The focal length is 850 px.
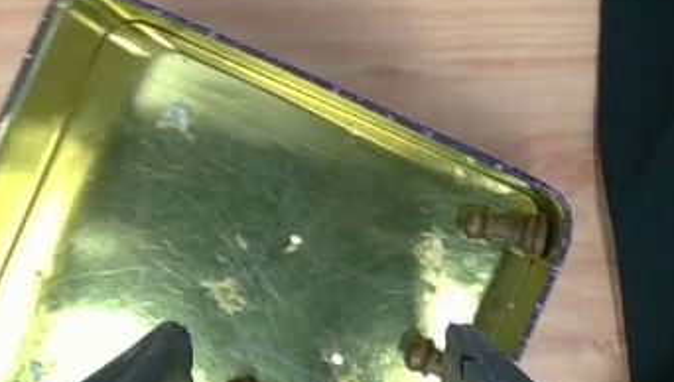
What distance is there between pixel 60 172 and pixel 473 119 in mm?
147

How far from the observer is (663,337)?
10.79 inches

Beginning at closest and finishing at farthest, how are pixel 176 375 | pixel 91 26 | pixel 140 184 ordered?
pixel 176 375 < pixel 91 26 < pixel 140 184

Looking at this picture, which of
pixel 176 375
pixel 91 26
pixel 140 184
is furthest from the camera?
pixel 140 184

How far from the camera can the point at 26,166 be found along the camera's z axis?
0.281 metres

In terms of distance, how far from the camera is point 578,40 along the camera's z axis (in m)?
0.296

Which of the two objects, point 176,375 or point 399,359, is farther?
point 399,359

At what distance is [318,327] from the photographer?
0.296 meters

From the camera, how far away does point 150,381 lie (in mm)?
112

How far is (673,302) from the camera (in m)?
0.272

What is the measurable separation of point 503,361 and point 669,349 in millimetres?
179

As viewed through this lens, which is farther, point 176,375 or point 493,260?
point 493,260

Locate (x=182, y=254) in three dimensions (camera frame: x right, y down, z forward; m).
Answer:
(-0.055, 0.023, 0.300)

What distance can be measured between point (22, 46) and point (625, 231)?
0.221m

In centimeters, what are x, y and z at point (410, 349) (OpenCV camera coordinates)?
(2.6, 5.6, 29.4)

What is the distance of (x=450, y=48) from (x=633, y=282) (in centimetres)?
10.2

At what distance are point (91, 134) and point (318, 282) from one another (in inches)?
3.76

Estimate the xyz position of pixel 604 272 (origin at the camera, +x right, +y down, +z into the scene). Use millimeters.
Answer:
(93, 29, 293)

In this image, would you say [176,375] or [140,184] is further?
[140,184]

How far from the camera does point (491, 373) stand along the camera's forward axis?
4.37 inches

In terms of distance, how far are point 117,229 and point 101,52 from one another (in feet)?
0.203

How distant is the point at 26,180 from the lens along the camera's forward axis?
0.944ft

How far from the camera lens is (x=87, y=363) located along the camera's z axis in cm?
30.0
